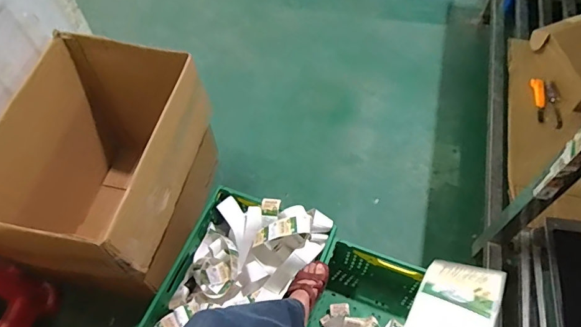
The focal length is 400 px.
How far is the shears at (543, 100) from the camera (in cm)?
140.0
